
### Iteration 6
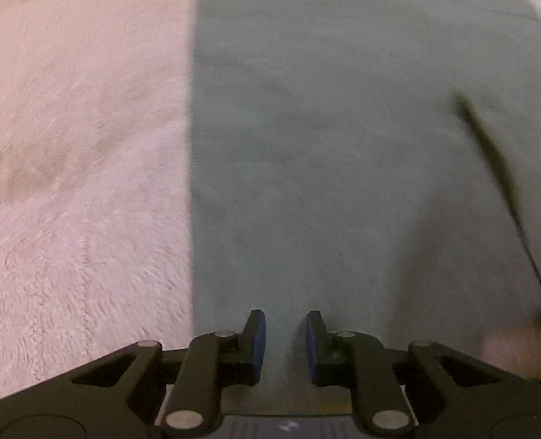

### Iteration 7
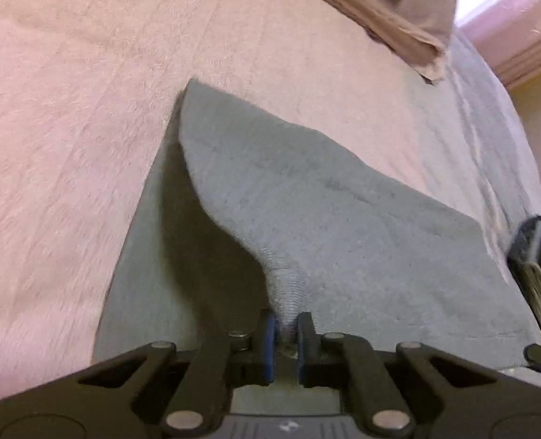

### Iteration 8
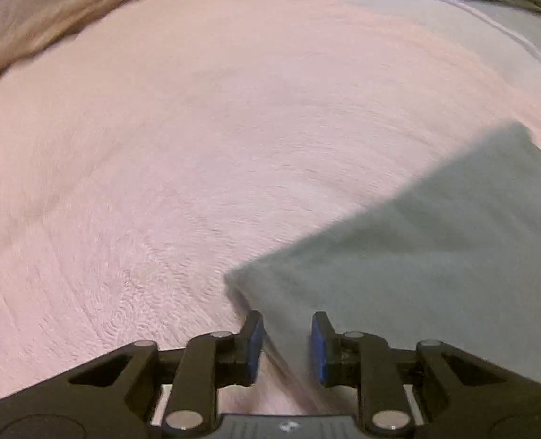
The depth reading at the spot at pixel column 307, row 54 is 43.2 centimeters.
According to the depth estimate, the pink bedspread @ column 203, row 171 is 32.7 centimeters from the camera.
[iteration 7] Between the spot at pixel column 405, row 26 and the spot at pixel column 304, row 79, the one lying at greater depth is the spot at pixel column 405, row 26.
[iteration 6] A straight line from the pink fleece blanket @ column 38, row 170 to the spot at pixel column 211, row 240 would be 12.6 centimeters long.
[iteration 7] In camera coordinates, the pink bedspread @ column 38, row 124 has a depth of 21.6 centimeters.
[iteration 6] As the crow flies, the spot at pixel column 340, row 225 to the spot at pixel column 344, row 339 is 9.5 centimeters.
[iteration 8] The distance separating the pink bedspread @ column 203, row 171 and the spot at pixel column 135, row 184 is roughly 6.7 centimeters.
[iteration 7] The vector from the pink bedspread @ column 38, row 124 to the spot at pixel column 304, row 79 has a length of 29.8 centimeters.
